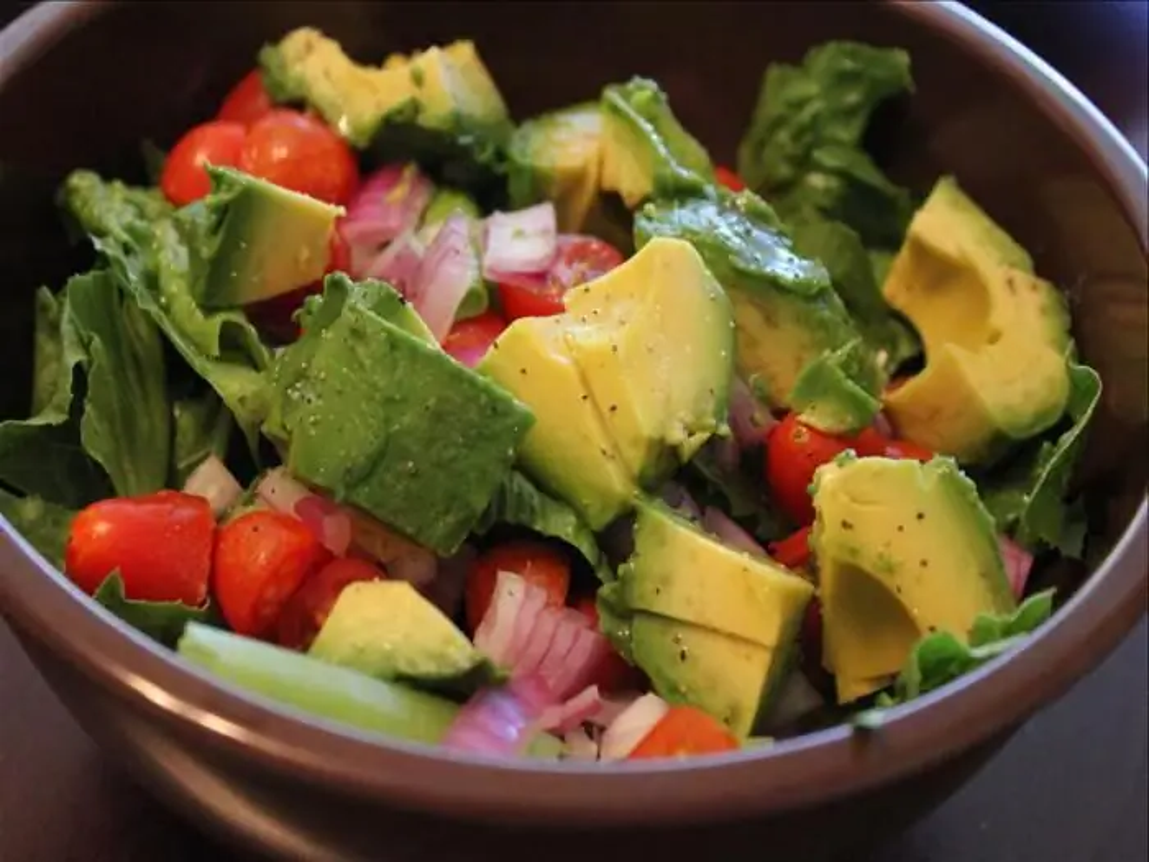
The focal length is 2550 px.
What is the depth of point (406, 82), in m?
0.47
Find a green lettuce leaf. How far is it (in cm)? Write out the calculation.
Position in the image: (169, 283)
Endpoints: (87, 171), (265, 414)
Size in the image = sqrt((265 - 87)**2 + (414 - 171)**2) = 301 px
Physical size ~ 5.2 cm
Depth = focal length * physical size / size in the image = 2550 * 5.2 / 301 = 44.1 cm
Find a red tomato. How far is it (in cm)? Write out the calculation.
Position in the image: (145, 545)
Endpoints: (68, 545), (210, 547)
Size in the image = sqrt((210 - 68)**2 + (547 - 545)**2) = 142 px
Physical size ~ 2.2 cm
Depth = focal length * physical size / size in the image = 2550 * 2.2 / 142 = 39.5 cm
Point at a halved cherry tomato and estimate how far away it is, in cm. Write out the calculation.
Position in the image: (816, 452)
Endpoints: (767, 472), (928, 450)
Size in the image = sqrt((928 - 767)**2 + (472 - 450)**2) = 162 px
Physical size ~ 2.7 cm
Depth = focal length * physical size / size in the image = 2550 * 2.7 / 162 = 42.5 cm
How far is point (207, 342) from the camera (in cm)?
43.2
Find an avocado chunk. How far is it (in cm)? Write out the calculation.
Position in the image: (621, 378)
Endpoints: (549, 486), (700, 260)
Size in the image = sqrt((700 - 549)**2 + (486 - 260)**2) = 272 px
Physical size ~ 4.3 cm
Depth = focal length * physical size / size in the image = 2550 * 4.3 / 272 = 40.3 cm
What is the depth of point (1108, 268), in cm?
44.0
